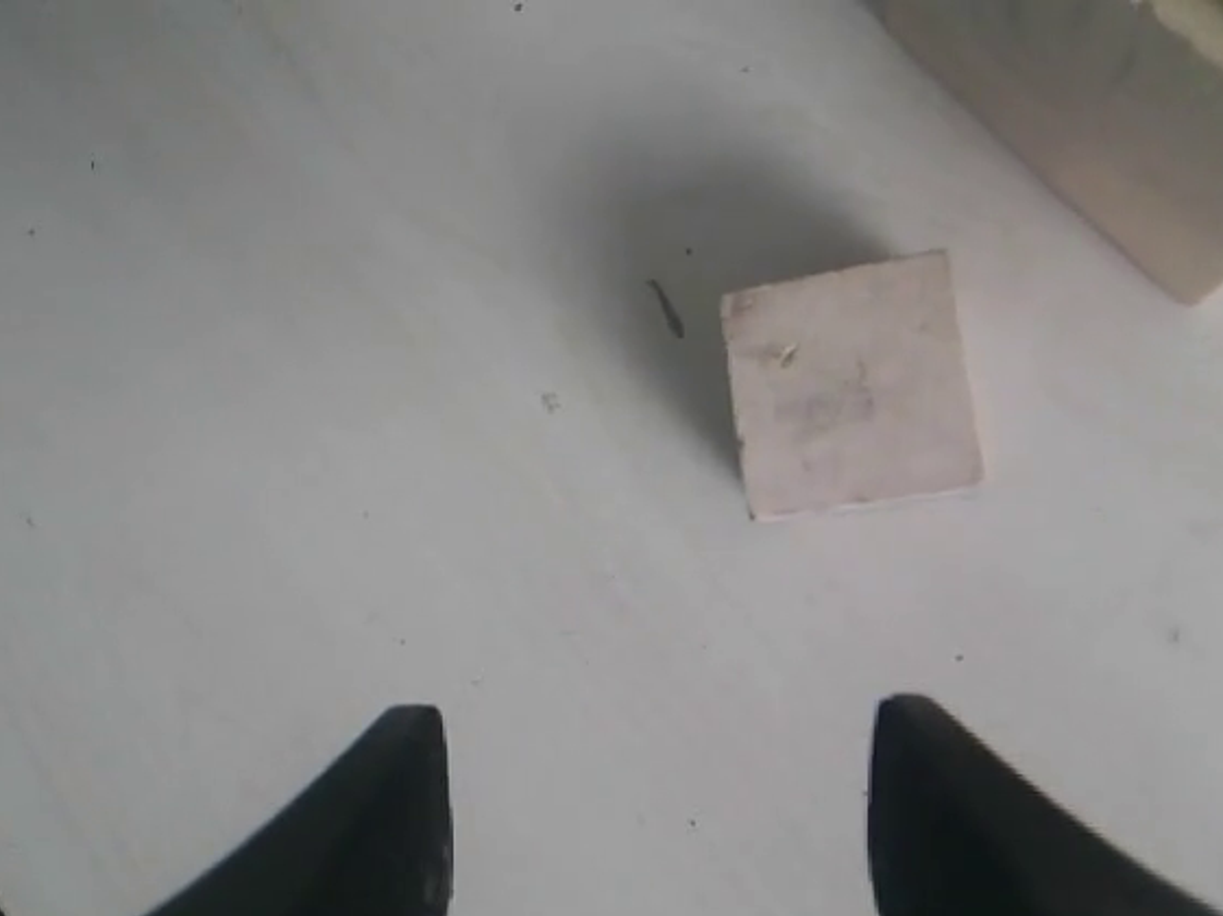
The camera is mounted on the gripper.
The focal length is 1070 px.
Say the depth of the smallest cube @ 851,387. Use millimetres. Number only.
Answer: 179
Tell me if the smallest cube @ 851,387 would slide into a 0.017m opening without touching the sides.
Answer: nope
